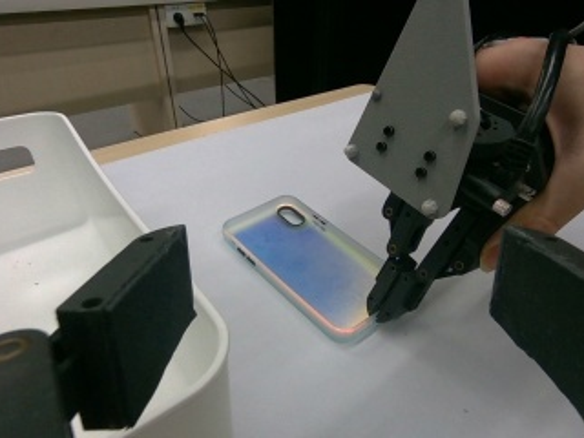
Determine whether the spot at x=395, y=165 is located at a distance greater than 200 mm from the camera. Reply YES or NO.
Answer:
NO
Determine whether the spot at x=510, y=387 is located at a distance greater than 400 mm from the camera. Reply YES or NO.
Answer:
NO
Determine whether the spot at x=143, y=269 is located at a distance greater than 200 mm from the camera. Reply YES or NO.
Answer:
NO
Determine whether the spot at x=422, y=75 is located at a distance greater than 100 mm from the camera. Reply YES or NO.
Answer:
YES
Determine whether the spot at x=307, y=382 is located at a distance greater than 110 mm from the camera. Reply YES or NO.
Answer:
YES
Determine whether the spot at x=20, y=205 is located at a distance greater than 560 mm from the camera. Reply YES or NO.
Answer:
NO
